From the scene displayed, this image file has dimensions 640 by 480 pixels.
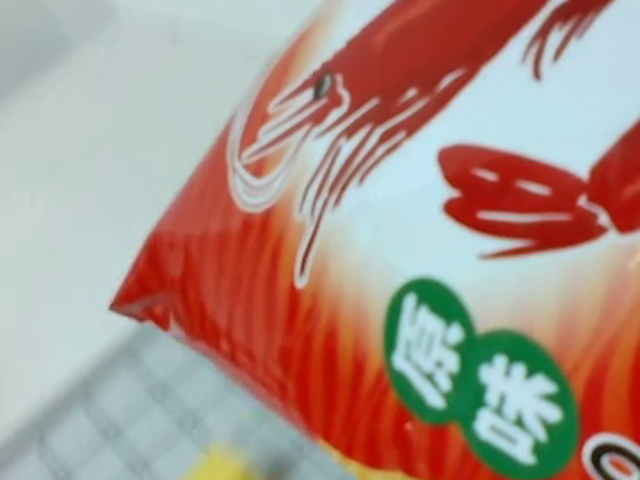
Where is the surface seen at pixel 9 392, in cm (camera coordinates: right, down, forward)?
(-22.5, 11.2, 80.4)

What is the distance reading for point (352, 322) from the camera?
14.7cm

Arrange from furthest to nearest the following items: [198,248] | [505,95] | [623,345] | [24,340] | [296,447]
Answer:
[24,340] → [296,447] → [198,248] → [505,95] → [623,345]

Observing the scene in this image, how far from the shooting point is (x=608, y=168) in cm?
12.1

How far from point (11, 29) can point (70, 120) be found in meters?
0.295

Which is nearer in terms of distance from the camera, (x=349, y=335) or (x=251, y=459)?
(x=349, y=335)

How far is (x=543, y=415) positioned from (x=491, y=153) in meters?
0.034

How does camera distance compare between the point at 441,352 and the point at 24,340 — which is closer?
the point at 441,352

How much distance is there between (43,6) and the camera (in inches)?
54.98

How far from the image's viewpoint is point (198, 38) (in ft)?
3.793

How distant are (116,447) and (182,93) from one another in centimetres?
46.4

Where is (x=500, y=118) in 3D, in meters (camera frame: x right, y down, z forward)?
(0.023, -0.015, 0.135)

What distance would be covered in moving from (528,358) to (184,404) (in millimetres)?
586

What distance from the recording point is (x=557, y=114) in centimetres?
12.8

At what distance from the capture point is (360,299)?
146mm

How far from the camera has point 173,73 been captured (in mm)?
1114

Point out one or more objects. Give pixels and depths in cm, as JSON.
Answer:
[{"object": "bag", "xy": [608, 235], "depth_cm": 11.9}]

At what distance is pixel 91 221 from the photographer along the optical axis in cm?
95.1
